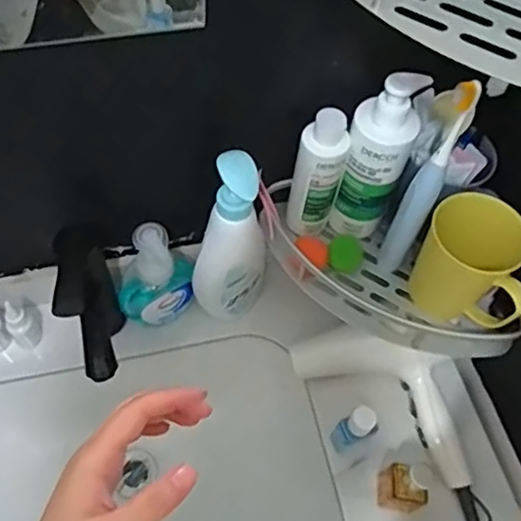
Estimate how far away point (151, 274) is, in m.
0.623
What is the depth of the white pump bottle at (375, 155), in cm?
56.9
